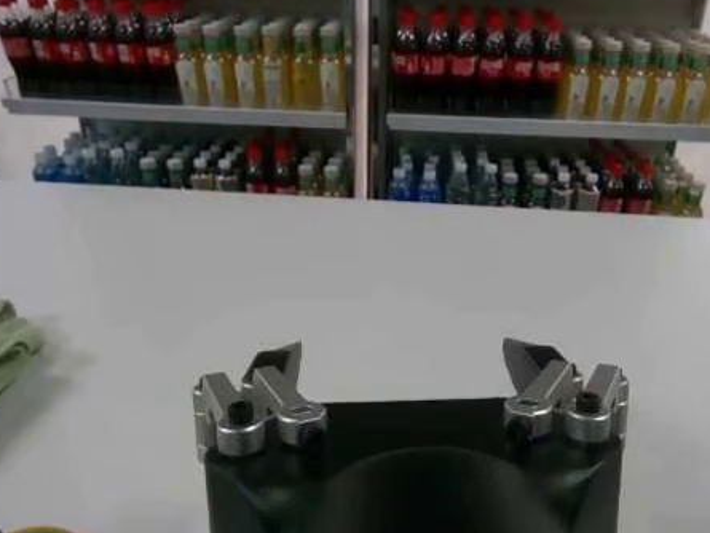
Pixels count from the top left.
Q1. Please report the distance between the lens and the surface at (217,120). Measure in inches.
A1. 55.1 in

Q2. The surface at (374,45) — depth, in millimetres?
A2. 1213 mm

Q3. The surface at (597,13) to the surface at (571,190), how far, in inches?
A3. 21.6 in

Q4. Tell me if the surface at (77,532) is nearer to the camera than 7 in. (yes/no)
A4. no

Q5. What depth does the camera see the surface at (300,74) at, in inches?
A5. 53.6 in

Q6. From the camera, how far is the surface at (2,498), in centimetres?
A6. 26.4 cm

